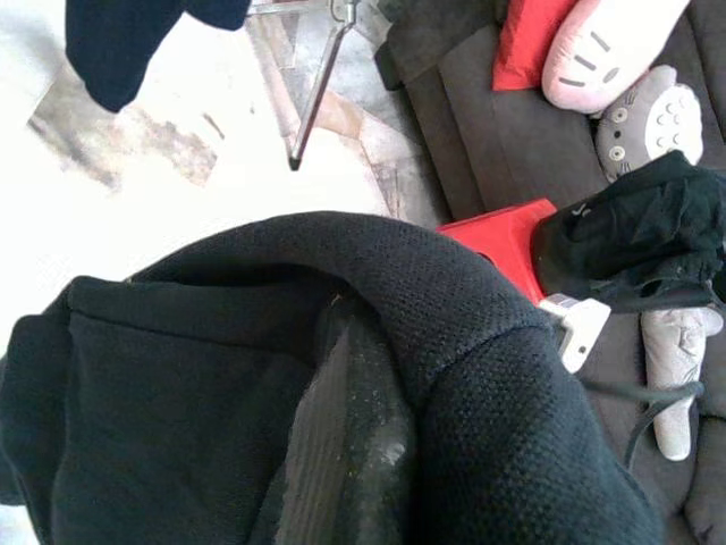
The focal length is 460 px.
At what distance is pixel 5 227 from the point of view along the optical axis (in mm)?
695

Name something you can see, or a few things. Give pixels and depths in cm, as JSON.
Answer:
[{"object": "grey sofa", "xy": [511, 126], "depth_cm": 111.3}, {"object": "red cushion", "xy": [524, 39], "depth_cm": 100.2}]

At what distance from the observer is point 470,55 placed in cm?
112.4

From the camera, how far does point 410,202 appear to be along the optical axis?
1.34 metres

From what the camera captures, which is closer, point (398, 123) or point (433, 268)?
point (433, 268)

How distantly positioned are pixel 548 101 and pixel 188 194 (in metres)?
0.84

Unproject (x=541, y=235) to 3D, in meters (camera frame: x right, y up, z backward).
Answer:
(0.325, 0.071, -0.867)

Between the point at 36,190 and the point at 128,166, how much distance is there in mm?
150

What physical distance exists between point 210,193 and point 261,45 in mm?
414

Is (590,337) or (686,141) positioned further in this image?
(686,141)

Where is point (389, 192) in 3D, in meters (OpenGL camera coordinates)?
(0.059, 0.225, -1.293)

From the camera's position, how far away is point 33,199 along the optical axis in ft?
2.38

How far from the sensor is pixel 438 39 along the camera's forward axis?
3.914 ft

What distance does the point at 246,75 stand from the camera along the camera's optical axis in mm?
1039

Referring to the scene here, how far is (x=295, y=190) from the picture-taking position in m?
1.07

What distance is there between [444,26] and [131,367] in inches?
49.72

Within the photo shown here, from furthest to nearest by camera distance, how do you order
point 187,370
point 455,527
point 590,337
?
1. point 590,337
2. point 187,370
3. point 455,527

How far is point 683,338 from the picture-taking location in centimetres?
111.1
